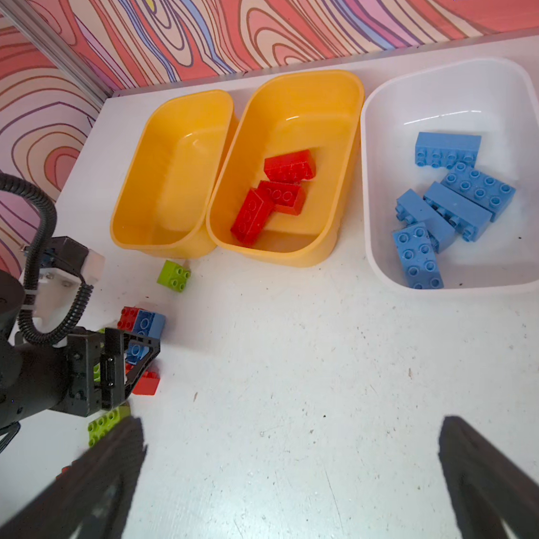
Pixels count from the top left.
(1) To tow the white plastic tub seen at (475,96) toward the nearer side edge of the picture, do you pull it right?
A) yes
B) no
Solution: A) yes
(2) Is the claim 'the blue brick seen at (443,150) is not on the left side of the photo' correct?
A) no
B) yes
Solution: B) yes
